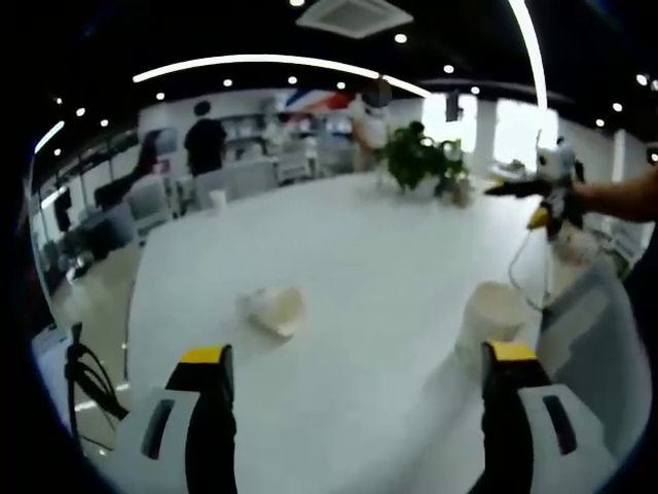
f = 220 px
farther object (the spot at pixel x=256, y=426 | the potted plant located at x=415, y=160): The potted plant located at x=415, y=160
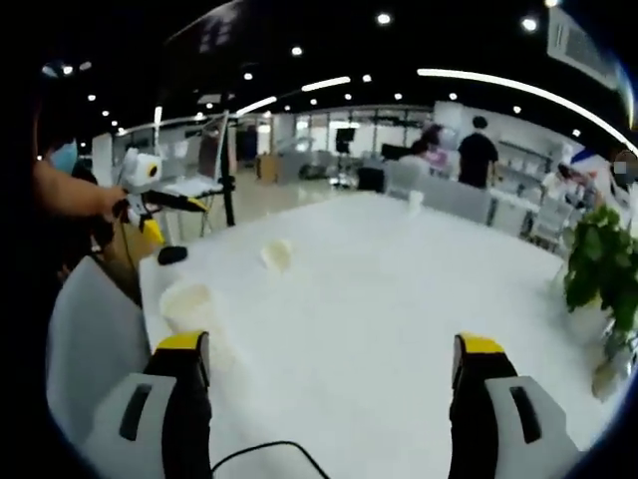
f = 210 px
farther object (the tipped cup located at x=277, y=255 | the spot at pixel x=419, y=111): The spot at pixel x=419, y=111
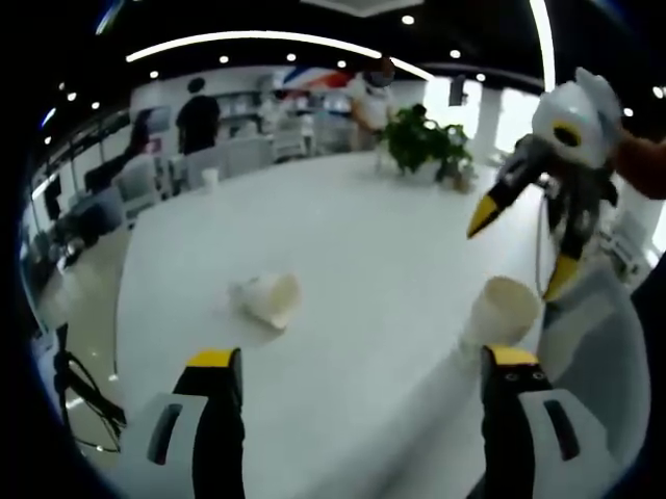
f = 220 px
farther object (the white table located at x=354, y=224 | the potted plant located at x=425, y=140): The potted plant
